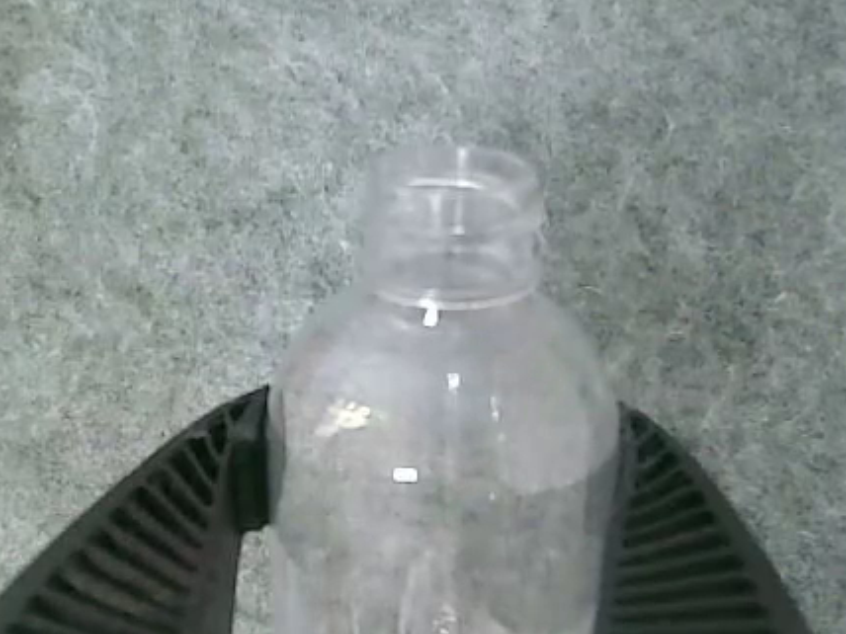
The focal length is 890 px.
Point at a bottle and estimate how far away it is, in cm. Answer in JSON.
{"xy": [445, 421], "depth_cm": 11.1}
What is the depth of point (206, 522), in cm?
10.7
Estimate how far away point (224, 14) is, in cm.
21.7
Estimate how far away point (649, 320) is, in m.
0.20
